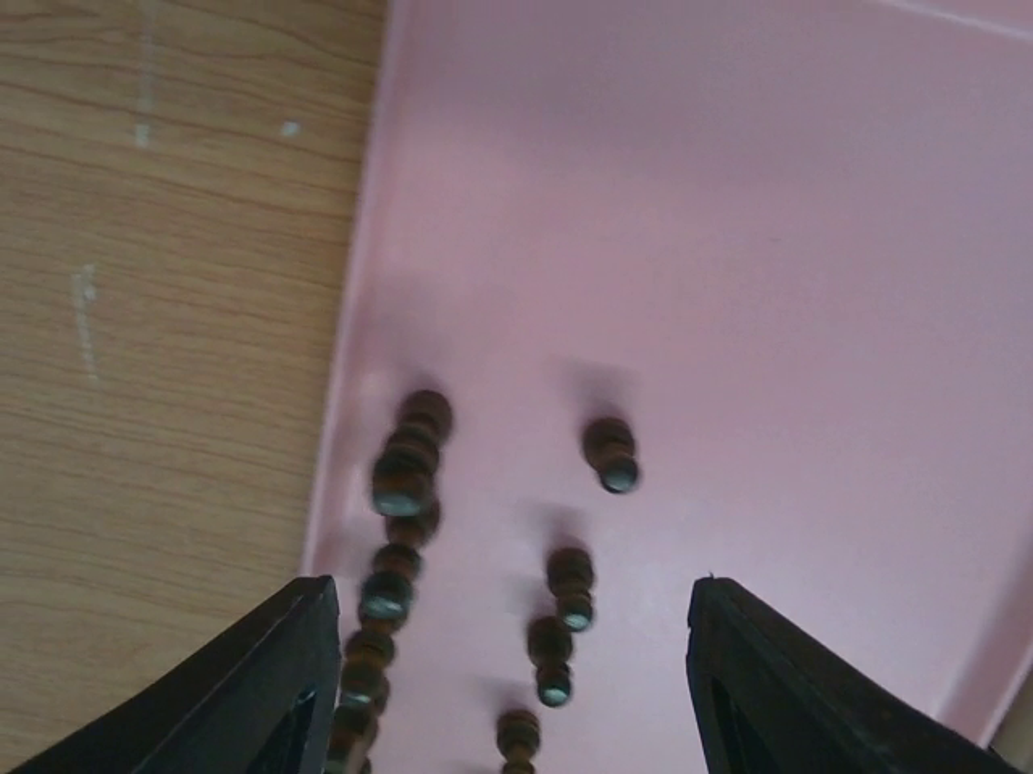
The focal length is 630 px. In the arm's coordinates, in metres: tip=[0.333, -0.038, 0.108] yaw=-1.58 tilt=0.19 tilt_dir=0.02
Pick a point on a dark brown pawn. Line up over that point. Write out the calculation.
Dark brown pawn: pixel (607, 442)
Where the gripper would land: (517, 430)
Gap right in the picture: about 0.024 m
Gap up in the picture: about 0.000 m
Picture right, in the arm's axes = (cos(yaw), sin(yaw)) = (cos(-1.58), sin(-1.58)) = (-0.009, -1.000)
Picture up, in the arm's axes = (-sin(yaw), cos(yaw)) = (1.000, -0.009)
Move = gap right * picture right + gap up * picture up = 0.024 * (-0.009, -1.000) + 0.000 * (1.000, -0.009) = (0.000, -0.024) m
Target = tip + move = (0.333, -0.038) + (0.000, -0.024) = (0.333, -0.062) m
Length of the move = sqrt(0.000^2 + (-0.024)^2) = 0.024 m
Already lined up (within 0.02 m)? 0.024 >= 0.02, so no
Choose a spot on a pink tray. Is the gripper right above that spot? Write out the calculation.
Pink tray: pixel (736, 221)
Where the gripper would land: (517, 430)
Gap right in the picture: about 0.058 m
Gap up in the picture: about 0.059 m
Picture right, in the arm's axes = (cos(yaw), sin(yaw)) = (cos(-1.58), sin(-1.58)) = (-0.009, -1.000)
Picture up, in the arm's axes = (-sin(yaw), cos(yaw)) = (1.000, -0.009)
Move = gap right * picture right + gap up * picture up = 0.058 * (-0.009, -1.000) + 0.059 * (1.000, -0.009) = (0.058, -0.059) m
Target = tip + move = (0.333, -0.038) + (0.058, -0.059) = (0.391, -0.097) m
Length of the move = sqrt(0.058^2 + (-0.059)^2) = 0.083 m
Lined up (within 0.02 m)? 0.083 >= 0.02, so no
